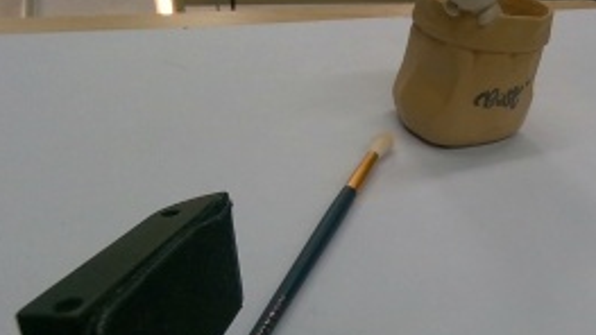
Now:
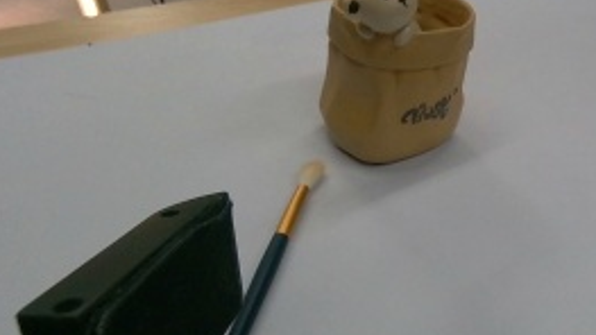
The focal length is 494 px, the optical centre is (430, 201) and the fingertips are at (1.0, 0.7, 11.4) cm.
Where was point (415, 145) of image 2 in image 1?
[484, 132]
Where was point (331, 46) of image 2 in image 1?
[414, 28]
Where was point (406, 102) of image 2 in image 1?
[481, 84]
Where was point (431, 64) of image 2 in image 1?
[509, 49]
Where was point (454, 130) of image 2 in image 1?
[520, 126]
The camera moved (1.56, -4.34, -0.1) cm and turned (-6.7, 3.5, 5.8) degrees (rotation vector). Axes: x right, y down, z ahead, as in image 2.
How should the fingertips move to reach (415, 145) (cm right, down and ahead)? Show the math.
Same point in image 1: (484, 132)
Lens distortion: small
With the camera's turn undone = (484, 132) rotated by (6.7, -3.5, -5.8) degrees = (444, 69)
Shift in y = 69 - 145 = -76 px
Pixels from centre = 69 - 201 = -132 px
Depth = (focal length * move down - pixels from centre * move ahead) / shift = (494 * (-4.34) - (-132) * (-0.1)) / (-76) = (-2143.96 - 13.2) / (-76) = -2157.16 / (-76) = 28.4 cm
Right of the camera = (x - centre x) * depth / focal length = (415 - 430) * 28.4 / 494 = -0.9 cm
Down from the camera = (y - centre y) * depth / focal length = (145 - 201) * 28.4 / 494 = -3.2 cm
Offset = (right, down, depth) - fingertips = (-0.9, -3.2, 28.4) - (1.0, 0.7, 11.4) = (-1.9, -3.9, 17.0) cm
Between the fingers? no
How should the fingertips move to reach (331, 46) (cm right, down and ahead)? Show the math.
Same point in image 1: (414, 28)
Lens distortion: small
With the camera's turn undone = (414, 28) rotated by (6.7, -3.5, -5.8) degrees = (361, -37)
Shift in y = -37 - 46 = -83 px
Pixels from centre = -37 - 201 = -238 px
Depth = (focal length * move down - pixels from centre * move ahead) / shift = (494 * (-4.34) - (-238) * (-0.1)) / (-83) = (-2143.96 - 23.8) / (-83) = -2167.76 / (-83) = 26.1 cm
Right of the camera = (x - centre x) * depth / focal length = (331 - 430) * 26.1 / 494 = -5.2 cm
Down from the camera = (y - centre y) * depth / focal length = (46 - 201) * 26.1 / 494 = -8.2 cm
Offset = (right, down, depth) - fingertips = (-5.2, -8.2, 26.1) - (1.0, 0.7, 11.4) = (-6.2, -8.9, 14.7) cm
Between the fingers? no
